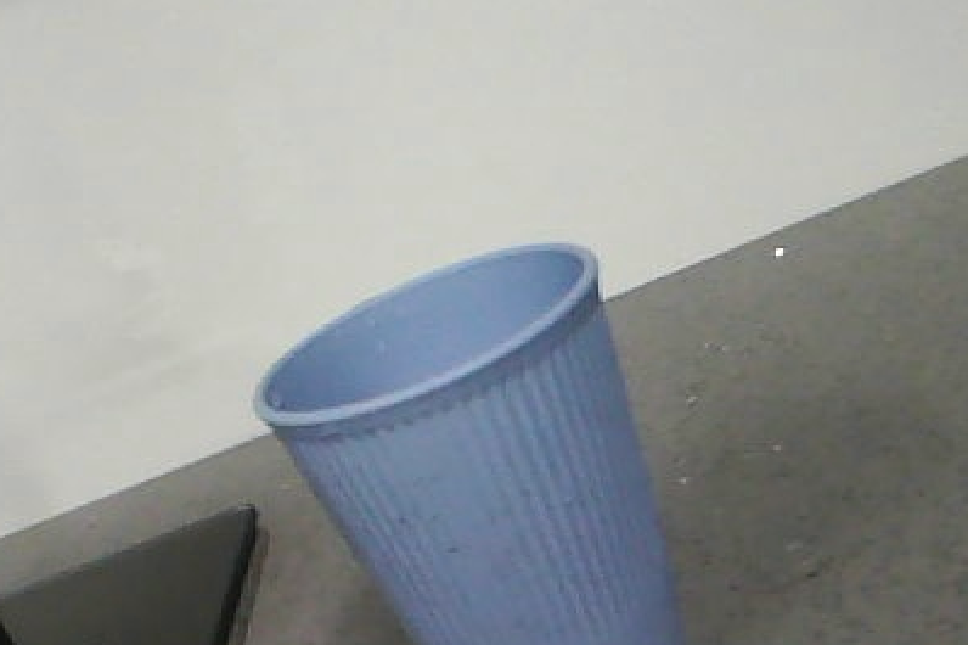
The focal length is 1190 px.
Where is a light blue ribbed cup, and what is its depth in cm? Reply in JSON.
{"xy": [456, 417], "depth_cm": 22.8}
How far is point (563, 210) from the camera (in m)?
0.565
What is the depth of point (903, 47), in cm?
54.3
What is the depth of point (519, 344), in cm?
22.5
